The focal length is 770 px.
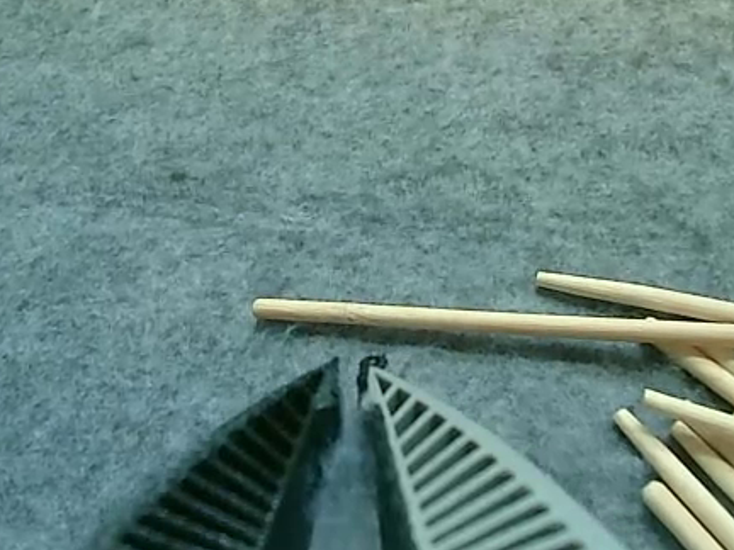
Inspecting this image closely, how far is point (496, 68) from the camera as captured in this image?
9.32 inches

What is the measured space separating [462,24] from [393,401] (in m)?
0.16

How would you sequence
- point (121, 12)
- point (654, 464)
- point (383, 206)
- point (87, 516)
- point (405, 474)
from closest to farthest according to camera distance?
point (405, 474) < point (654, 464) < point (87, 516) < point (383, 206) < point (121, 12)

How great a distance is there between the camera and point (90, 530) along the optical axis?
7.48 inches

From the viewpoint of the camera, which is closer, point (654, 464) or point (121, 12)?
point (654, 464)

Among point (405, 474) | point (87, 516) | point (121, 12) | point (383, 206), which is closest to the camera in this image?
point (405, 474)

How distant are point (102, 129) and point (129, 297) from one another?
0.07 m

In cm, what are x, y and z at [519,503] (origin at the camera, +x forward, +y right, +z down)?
(9.6, 1.9, 2.8)

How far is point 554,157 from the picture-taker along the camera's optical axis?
217mm

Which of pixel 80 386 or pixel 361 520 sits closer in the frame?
pixel 361 520

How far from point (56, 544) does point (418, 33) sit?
18.2cm

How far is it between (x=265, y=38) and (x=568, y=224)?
0.404 ft

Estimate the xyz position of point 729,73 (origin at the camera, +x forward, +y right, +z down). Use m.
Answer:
(0.222, 0.106, -0.059)

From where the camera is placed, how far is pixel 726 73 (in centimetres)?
22.2

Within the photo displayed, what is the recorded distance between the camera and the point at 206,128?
24.4cm

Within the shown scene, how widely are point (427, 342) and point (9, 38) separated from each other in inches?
7.77

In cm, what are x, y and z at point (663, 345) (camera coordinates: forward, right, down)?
(18.3, 7.1, 1.7)

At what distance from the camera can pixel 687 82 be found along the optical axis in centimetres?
22.3

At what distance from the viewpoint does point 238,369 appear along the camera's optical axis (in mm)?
203

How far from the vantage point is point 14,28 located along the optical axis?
0.929 feet

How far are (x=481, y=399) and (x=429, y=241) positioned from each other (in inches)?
1.87

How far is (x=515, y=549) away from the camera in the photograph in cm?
8.8

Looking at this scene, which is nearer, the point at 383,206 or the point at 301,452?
the point at 301,452
